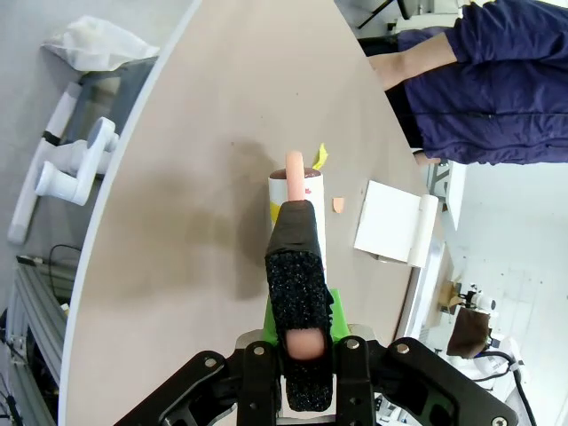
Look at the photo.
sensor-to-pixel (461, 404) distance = 2.8 inches
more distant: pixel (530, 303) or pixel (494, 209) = pixel (494, 209)
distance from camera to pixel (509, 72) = 20.3 inches
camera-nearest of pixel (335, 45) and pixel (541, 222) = pixel (335, 45)
